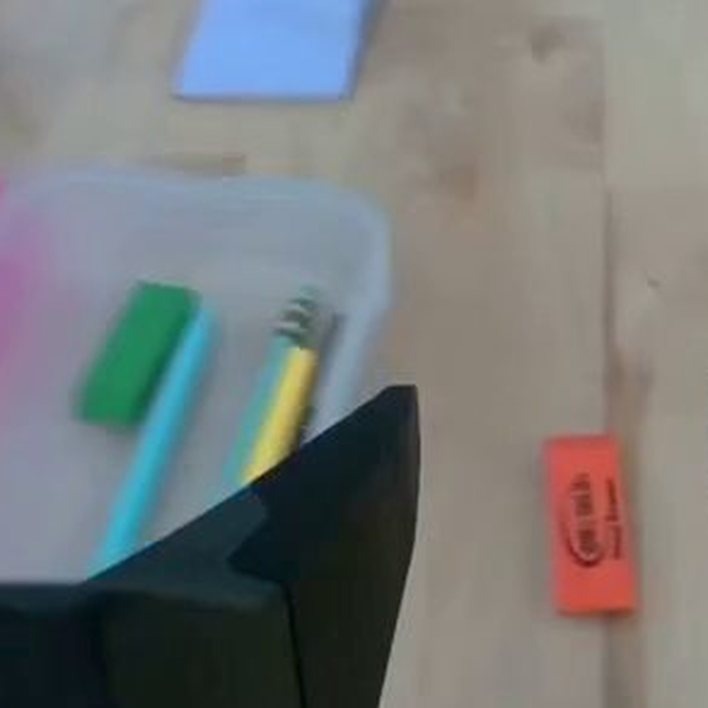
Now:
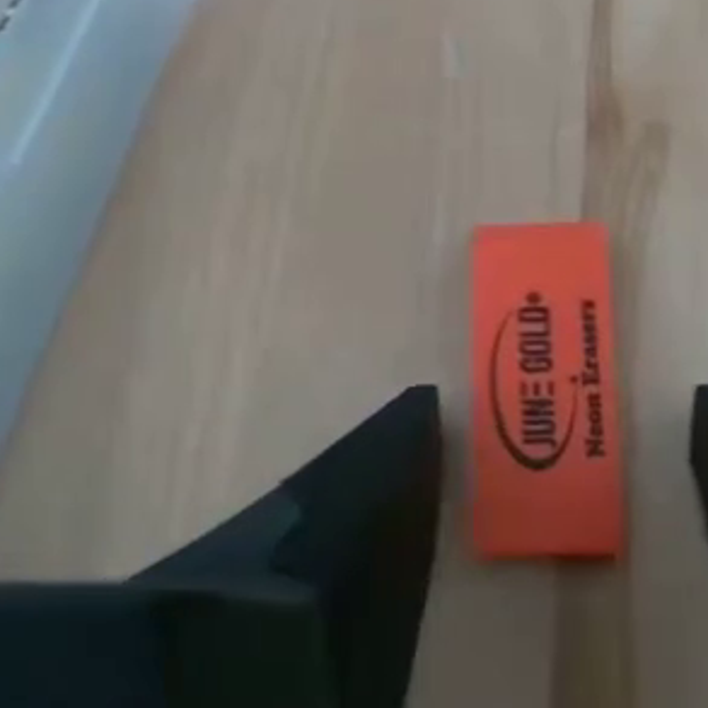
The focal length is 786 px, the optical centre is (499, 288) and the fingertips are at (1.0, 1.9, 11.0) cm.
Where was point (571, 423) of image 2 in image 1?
[605, 541]
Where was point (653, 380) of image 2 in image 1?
[648, 518]
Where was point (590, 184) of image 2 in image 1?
[608, 413]
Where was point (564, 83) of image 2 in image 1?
[588, 357]
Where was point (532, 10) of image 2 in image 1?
[571, 312]
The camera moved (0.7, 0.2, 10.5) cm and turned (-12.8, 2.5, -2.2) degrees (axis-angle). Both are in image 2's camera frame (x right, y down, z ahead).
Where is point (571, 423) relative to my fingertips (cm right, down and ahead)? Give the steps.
In image 1: (605, 541)
Lens distortion: small
Corrected for the turn = (605, 541) rotated by (12.8, -2.5, 2.2) degrees = (560, 360)
Parallax in y = 360 - 423 = -63 px
Pixels from centre = 360 - 288 = 72 px
Depth = (focal length · move down - pixels from centre · move ahead) / parallax = (786 · 0.2 - 72 · 10.5) / (-63) = (157.2 - 756) / (-63) = -598.8 / (-63) = 9.5 cm
Right of the camera = (x - centre x) · depth / focal length = (571 - 499) · 9.5 / 786 = 0.9 cm
Down from the camera = (y - centre y) · depth / focal length = (423 - 288) · 9.5 / 786 = 1.6 cm
Offset = (right, down, depth) - fingertips = (0.9, 1.6, 9.5) - (1.0, 1.9, 11.0) = (-0.1, -0.3, -1.5) cm
Between the fingers? yes
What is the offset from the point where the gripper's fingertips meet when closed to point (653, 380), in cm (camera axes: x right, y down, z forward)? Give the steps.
In image 1: (648, 518)
Lens distortion: small
Corrected for the turn = (648, 518) rotated by (12.8, -2.5, 2.2) degrees = (602, 340)
Parallax in x = 602 - 653 = -51 px
Pixels from centre = 602 - 499 = 103 px
Depth = (focal length · move right - pixels from centre · move ahead) / parallax = (786 · 0.7 - 103 · 10.5) / (-51) = (550.2 - 1081.5) / (-51) = -531.3 / (-51) = 10.4 cm
Right of the camera = (x - centre x) · depth / focal length = (653 - 499) · 10.4 / 786 = 2.0 cm
Down from the camera = (y - centre y) · depth / focal length = (380 - 288) · 10.4 / 786 = 1.2 cm
Offset = (right, down, depth) - fingertips = (2.0, 1.2, 10.4) - (1.0, 1.9, 11.0) = (1.0, -0.7, -0.6) cm
Between the fingers? yes
